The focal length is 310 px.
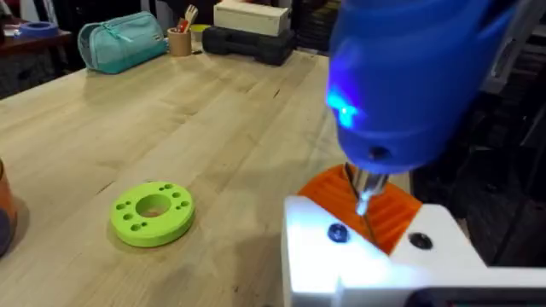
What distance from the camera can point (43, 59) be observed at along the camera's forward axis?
2012 millimetres

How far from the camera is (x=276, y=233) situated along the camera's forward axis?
36.0 centimetres

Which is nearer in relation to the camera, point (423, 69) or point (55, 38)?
point (423, 69)

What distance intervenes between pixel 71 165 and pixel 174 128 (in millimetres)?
160

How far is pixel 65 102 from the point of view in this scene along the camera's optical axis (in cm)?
55.4

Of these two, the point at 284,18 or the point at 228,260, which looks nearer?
the point at 228,260

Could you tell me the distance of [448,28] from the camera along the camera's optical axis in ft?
0.24

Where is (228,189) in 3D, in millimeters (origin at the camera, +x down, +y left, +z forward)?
(44, 56, 412)

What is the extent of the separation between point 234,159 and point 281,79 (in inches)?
13.82

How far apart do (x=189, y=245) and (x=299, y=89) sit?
1.575 feet

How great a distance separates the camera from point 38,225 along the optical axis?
33.4 cm

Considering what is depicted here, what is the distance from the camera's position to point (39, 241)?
0.32 m

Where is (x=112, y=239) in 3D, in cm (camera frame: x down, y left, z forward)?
(8.8, 16.8, 33.0)

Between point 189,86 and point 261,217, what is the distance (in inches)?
15.73

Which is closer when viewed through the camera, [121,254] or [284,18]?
[121,254]

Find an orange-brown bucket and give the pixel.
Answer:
[4,205]

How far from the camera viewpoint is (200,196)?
0.40 meters

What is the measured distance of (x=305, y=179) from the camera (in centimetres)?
44.7
